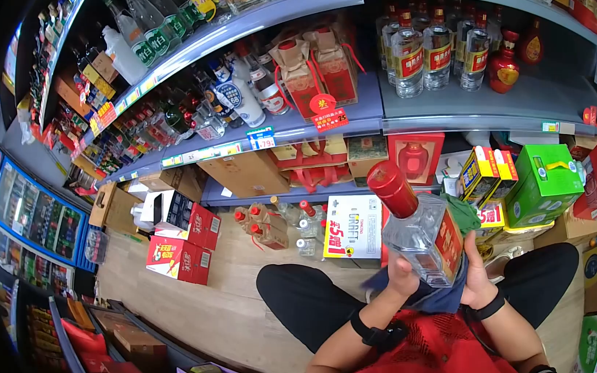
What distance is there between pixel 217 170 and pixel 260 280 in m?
0.439

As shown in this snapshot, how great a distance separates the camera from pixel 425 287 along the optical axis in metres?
0.295

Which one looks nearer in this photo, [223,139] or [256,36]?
[256,36]

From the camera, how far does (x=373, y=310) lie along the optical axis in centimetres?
30.1

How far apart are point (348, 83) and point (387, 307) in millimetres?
504

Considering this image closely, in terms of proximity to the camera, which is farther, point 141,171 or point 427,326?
point 141,171

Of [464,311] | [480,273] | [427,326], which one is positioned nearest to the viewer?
[480,273]

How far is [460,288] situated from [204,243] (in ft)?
3.754

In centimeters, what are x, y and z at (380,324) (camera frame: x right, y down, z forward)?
(12.6, 22.1, 29.2)

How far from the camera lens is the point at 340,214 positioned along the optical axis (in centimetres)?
70.3

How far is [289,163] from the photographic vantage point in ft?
2.738

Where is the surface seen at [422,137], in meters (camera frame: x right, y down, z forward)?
(0.328, -0.134, 0.528)

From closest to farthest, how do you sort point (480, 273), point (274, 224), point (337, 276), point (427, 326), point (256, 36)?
point (480, 273) < point (427, 326) < point (256, 36) < point (337, 276) < point (274, 224)

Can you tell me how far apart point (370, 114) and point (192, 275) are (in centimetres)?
108.5

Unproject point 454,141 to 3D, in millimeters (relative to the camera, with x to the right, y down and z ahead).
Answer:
(625, -189, 741)

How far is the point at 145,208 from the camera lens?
3.231 feet

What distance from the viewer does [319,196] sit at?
86.1 centimetres

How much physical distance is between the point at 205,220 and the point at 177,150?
439 millimetres

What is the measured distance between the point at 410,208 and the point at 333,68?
42.0cm

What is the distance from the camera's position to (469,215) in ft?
1.654

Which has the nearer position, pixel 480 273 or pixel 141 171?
pixel 480 273

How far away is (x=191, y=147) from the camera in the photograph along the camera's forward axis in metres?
0.786

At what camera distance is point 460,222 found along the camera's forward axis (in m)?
0.506
